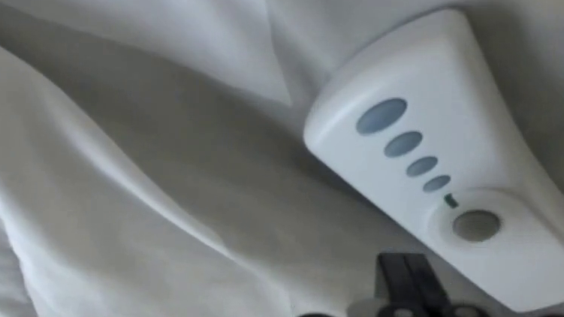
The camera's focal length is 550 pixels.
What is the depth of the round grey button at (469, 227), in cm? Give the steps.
Actual span: about 1.6 cm
Endpoints: (453, 230), (500, 222)
Span in the image = sqrt((500 - 453)^2 + (230 - 222)^2) = 48 px
Depth = focal length * actual span / span in the image = 550 * 1.6 / 48 = 18.3 cm
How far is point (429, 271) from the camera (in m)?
0.152
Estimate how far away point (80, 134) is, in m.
0.169
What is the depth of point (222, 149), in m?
0.199
